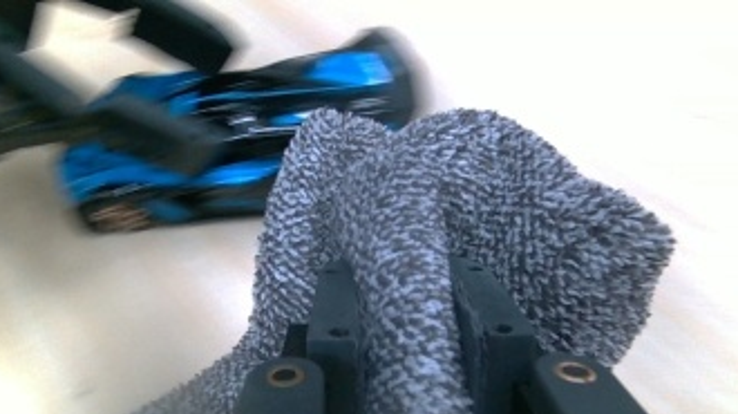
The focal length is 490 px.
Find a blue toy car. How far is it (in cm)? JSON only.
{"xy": [251, 106], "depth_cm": 18.5}
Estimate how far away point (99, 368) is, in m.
0.17
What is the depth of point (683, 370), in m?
0.16
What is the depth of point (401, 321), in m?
0.07
